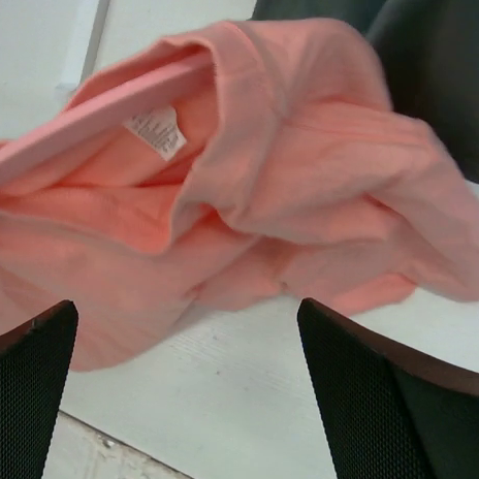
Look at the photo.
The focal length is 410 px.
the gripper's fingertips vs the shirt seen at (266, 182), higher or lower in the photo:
Lower
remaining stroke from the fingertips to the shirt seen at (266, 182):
8.8 cm
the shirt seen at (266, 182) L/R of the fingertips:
Right
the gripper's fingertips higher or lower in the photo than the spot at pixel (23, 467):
Higher
